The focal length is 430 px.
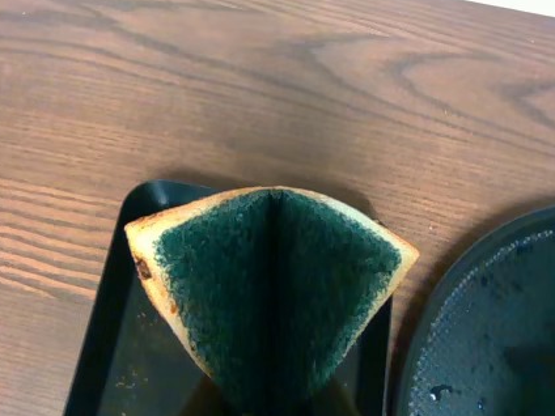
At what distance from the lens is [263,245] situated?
0.07 metres

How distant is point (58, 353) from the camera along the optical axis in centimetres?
28.8

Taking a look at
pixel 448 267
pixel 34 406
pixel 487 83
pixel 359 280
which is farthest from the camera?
pixel 487 83

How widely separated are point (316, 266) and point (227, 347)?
0.02 metres

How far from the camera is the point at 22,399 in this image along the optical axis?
27.7cm

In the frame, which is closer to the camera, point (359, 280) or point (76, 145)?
point (359, 280)

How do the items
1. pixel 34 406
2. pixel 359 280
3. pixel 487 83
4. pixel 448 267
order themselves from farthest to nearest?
pixel 487 83 → pixel 448 267 → pixel 34 406 → pixel 359 280

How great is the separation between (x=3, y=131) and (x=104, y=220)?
118mm

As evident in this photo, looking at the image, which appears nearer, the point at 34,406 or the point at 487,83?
the point at 34,406

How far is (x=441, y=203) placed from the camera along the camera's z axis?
0.35 m

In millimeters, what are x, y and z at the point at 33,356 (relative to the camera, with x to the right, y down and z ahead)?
(-168, 102, 286)

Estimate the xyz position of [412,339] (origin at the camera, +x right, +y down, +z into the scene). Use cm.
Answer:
(9.4, 9.2, 29.8)

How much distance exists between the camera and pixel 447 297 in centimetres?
31.3

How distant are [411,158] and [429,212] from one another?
48 mm

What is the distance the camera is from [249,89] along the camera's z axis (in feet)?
1.21

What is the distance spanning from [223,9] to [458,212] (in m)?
0.28

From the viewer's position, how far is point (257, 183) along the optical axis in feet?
1.12

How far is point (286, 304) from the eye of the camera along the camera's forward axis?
0.235 feet

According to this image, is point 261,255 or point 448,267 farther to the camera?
point 448,267

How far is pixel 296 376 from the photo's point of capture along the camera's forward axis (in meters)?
0.07

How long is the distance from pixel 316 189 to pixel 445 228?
4.23 inches

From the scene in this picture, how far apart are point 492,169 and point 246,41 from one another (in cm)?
24.3

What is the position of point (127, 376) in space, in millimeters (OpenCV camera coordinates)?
(-102, 114, 285)
